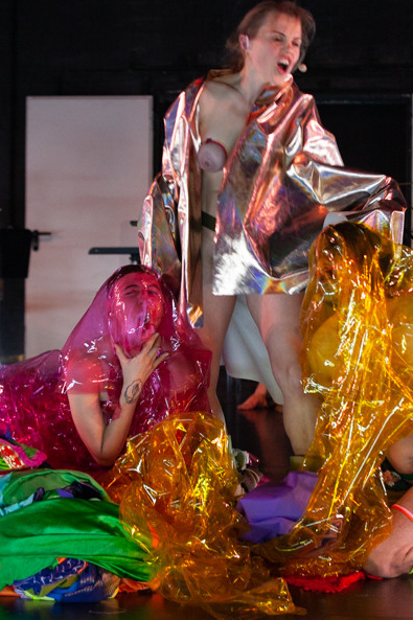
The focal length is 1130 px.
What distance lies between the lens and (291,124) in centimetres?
305

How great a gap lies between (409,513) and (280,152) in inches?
43.9

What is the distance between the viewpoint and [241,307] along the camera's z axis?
3197 mm

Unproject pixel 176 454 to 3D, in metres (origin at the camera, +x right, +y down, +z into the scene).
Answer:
(-0.06, 0.31, 2.42)

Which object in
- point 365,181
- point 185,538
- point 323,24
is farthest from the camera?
point 323,24

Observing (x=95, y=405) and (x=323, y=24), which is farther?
(x=323, y=24)

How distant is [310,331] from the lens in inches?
99.0

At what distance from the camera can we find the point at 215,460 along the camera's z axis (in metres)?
2.43

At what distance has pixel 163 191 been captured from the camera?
3.16m

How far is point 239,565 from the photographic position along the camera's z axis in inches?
89.1

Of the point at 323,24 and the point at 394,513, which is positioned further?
the point at 323,24

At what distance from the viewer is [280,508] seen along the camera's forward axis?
2446mm

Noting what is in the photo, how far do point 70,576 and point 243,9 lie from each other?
6285 millimetres

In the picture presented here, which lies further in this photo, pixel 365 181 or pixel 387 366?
pixel 365 181

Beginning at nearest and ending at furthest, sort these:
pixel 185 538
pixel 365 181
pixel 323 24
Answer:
pixel 185 538
pixel 365 181
pixel 323 24

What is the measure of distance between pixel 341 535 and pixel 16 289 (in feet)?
19.7

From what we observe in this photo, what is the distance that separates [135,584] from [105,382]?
53 centimetres

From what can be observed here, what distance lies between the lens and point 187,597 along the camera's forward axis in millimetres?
2186

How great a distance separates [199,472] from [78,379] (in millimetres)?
385

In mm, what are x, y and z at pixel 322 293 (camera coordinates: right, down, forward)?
(258, -37, 2498)

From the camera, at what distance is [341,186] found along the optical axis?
3.03 metres

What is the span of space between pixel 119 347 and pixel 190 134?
0.78 meters

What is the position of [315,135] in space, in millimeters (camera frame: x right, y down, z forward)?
(299, -480, 3080)
